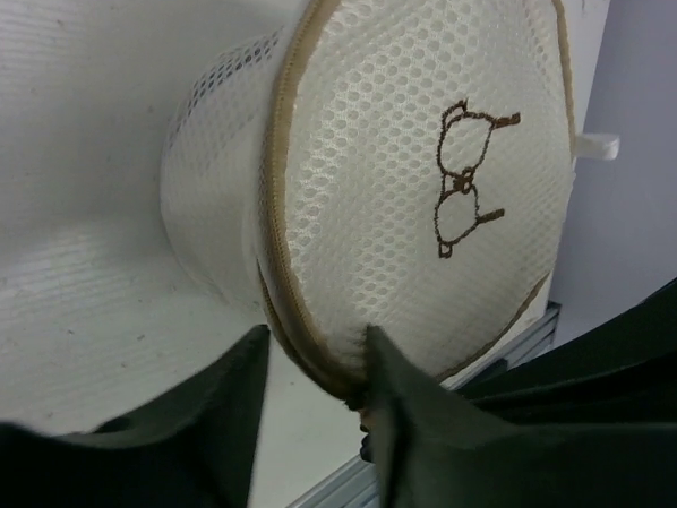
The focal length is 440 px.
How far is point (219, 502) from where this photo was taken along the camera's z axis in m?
0.08

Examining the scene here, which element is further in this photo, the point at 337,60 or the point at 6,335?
the point at 6,335

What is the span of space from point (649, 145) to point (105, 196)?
0.68m

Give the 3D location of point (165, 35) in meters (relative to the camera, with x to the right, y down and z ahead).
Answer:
(-0.076, -0.096, 0.194)

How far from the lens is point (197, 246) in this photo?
7.99 inches

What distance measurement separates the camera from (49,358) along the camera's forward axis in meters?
0.19

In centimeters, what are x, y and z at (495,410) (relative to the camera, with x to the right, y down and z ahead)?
(5.1, 5.1, 14.2)

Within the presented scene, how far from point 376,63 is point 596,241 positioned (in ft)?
2.20

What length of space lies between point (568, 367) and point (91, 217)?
197 mm

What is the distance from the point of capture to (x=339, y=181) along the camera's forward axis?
126mm

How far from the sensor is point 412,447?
62 millimetres

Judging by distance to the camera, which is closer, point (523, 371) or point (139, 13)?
point (523, 371)

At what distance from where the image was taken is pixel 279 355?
0.30 meters

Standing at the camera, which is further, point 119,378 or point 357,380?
point 119,378

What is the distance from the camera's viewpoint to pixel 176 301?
0.23m

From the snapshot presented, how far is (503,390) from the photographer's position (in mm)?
145

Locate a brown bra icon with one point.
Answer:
(465, 177)

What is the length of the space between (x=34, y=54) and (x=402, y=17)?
137 mm
